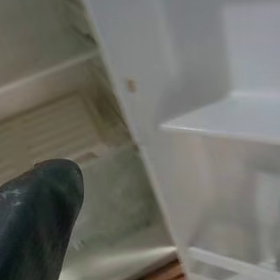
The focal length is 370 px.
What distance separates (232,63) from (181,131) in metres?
0.090

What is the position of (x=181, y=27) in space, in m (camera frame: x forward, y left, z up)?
(0.381, -0.044, 0.116)

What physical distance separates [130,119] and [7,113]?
52.3cm

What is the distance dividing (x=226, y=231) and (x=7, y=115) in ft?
1.780

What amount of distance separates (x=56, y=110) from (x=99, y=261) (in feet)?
1.073

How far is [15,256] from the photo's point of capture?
0.063 m

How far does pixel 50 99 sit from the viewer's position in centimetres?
84.3

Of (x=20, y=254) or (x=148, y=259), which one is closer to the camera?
(x=20, y=254)

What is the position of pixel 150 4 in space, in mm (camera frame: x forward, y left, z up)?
(360, -11, 131)

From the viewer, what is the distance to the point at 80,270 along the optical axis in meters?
0.738

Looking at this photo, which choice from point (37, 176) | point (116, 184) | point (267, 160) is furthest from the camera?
point (116, 184)

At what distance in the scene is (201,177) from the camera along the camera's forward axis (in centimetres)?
47.7

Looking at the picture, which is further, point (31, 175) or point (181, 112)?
point (181, 112)

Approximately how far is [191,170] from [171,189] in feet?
0.120

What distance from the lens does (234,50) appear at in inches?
14.63

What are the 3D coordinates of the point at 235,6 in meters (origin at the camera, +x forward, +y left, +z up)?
(0.344, -0.091, 0.126)

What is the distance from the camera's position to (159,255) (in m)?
0.723

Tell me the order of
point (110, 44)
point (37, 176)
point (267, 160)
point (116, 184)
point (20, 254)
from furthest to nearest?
point (116, 184) → point (267, 160) → point (110, 44) → point (37, 176) → point (20, 254)

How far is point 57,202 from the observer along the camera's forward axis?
0.084m

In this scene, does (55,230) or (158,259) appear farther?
(158,259)

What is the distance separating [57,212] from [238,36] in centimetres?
32.3

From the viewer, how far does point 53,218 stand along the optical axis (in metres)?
0.080

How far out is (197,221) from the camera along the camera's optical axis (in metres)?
0.505
